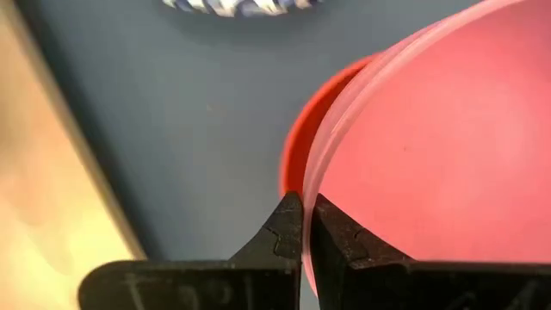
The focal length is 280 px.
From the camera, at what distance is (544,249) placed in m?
0.135

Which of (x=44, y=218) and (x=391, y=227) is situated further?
(x=44, y=218)

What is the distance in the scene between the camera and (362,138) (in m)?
0.113

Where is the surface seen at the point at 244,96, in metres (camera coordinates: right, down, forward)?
(-0.027, -0.051, 0.234)

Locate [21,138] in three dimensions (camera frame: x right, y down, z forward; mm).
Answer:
(-197, -14, 213)

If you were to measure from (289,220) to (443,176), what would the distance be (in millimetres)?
94

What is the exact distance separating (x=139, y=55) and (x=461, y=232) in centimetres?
25.9

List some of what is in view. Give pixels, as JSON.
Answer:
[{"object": "red bowl", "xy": [298, 146]}]

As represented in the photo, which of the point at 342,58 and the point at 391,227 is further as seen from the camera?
the point at 342,58

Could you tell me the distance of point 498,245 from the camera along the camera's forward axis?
0.453 ft

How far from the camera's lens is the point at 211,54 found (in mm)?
227

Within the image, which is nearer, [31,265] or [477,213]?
[477,213]

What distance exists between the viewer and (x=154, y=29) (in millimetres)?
225

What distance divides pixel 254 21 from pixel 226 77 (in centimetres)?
5.0

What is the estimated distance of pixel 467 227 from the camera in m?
0.139

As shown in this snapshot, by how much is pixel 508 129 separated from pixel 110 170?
0.951 feet

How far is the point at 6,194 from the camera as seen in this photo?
0.228m

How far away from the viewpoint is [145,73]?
0.234m
